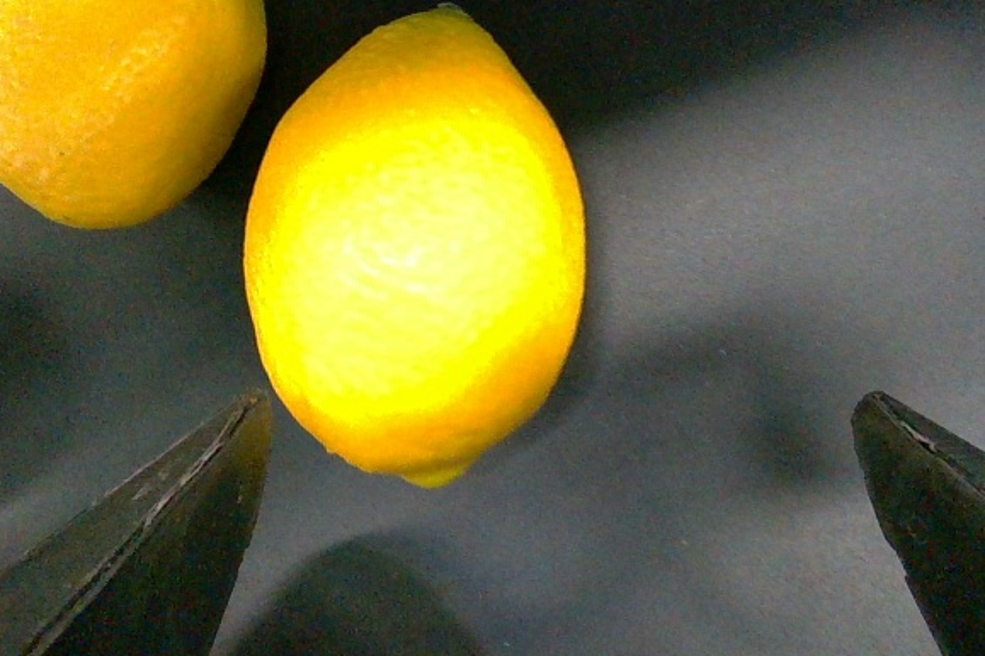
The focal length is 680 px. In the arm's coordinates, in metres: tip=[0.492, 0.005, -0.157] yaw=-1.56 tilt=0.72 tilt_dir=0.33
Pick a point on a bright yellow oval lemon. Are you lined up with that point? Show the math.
Bright yellow oval lemon: at (412, 242)
Going straight down, the gripper lands at: (603, 398)
Gap right in the image ≈ -0.021 m
Gap up in the image ≈ 0.025 m
Image right, in the arm's axes = (cos(yaw), sin(yaw)) = (cos(-1.56), sin(-1.56)) = (0.011, -1.000)
Image up, in the arm's axes = (-sin(yaw), cos(yaw)) = (1.000, 0.011)
Move = gap right × image right + gap up × image up = -0.021 × (0.011, -1.000) + 0.025 × (1.000, 0.011) = (0.025, 0.021) m
New position = tip + move = (0.492, 0.005) + (0.025, 0.021) = (0.517, 0.026) m
Length of the move = √(0.025² + 0.021²) = 0.033 m
Lined up (within 0.02 m)? 0.033 ≥ 0.02, so no
